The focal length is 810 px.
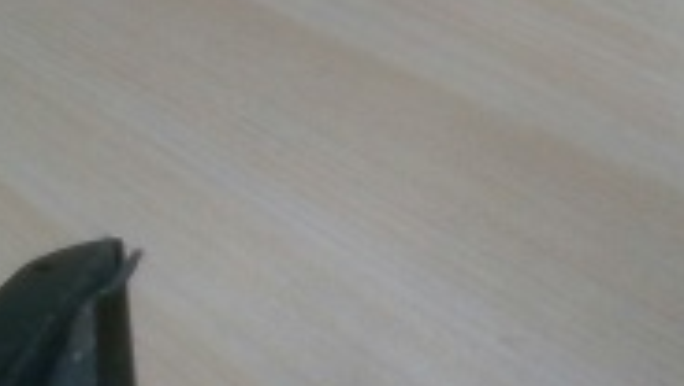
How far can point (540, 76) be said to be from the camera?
0.631 ft

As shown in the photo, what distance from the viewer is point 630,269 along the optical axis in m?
0.158

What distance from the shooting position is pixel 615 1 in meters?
0.203

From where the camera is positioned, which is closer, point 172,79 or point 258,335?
point 258,335

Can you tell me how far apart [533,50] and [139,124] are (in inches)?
3.90

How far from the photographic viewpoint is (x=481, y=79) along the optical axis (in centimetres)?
19.4

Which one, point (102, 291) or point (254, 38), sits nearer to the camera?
point (102, 291)

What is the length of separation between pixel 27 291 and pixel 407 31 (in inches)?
5.67

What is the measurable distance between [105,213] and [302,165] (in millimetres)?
47

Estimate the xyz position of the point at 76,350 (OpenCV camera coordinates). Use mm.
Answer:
(-27, 16, 81)

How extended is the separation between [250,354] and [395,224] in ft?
0.136

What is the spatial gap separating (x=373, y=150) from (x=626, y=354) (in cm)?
7.2

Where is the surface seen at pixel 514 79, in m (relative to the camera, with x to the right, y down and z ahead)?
(0.041, -0.027, 0.193)

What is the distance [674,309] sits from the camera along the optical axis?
0.497ft

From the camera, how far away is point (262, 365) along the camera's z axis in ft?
0.520

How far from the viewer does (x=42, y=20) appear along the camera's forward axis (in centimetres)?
23.6

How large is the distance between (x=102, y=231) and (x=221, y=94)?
4.6 centimetres

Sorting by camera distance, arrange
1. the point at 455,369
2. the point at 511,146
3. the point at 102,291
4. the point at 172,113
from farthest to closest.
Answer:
the point at 172,113 > the point at 511,146 > the point at 455,369 > the point at 102,291

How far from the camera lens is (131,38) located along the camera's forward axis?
224mm

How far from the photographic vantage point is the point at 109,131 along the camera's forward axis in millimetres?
204

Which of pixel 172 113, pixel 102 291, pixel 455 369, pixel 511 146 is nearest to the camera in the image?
pixel 102 291

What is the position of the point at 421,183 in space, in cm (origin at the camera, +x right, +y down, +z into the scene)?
(1.8, -0.2, 17.9)

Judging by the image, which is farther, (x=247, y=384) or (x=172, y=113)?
(x=172, y=113)
